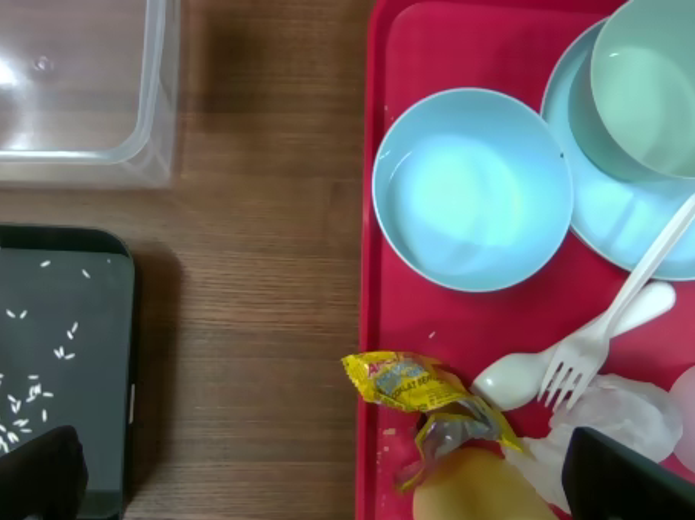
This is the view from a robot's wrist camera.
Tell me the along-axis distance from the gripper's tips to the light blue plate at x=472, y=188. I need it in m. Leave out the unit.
0.252
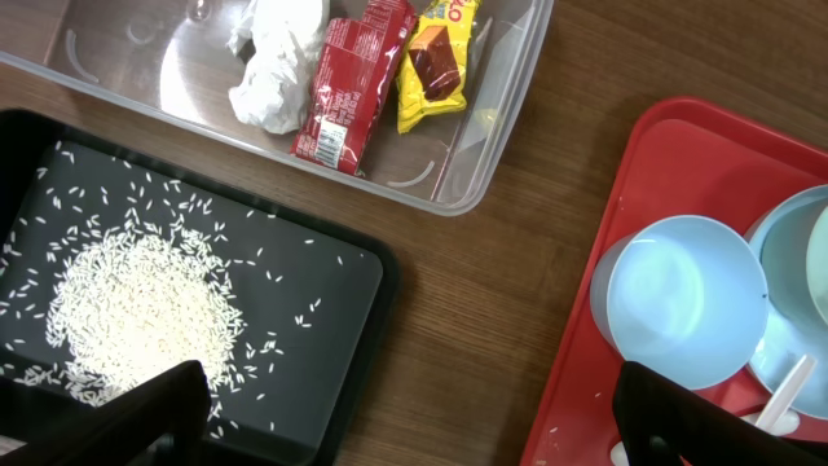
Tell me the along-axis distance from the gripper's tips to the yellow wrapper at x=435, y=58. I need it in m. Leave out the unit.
0.221
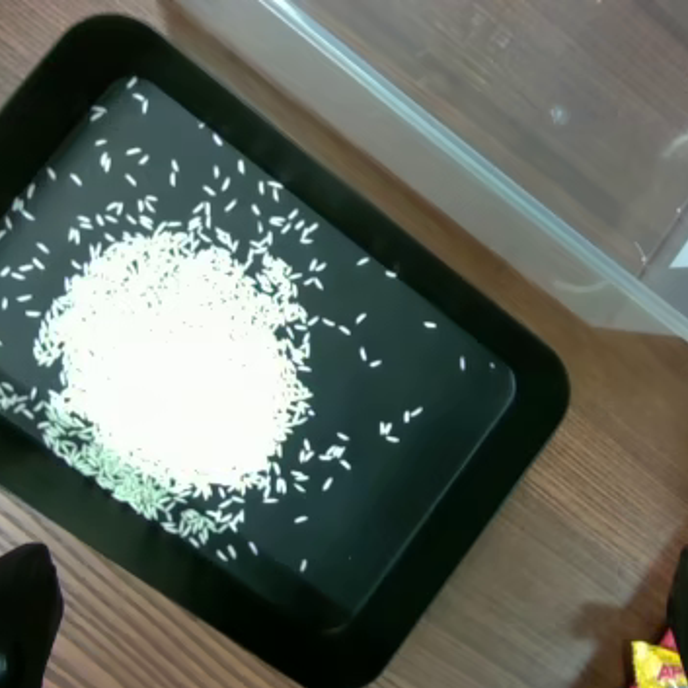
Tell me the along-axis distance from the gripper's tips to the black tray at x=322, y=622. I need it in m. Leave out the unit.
0.152
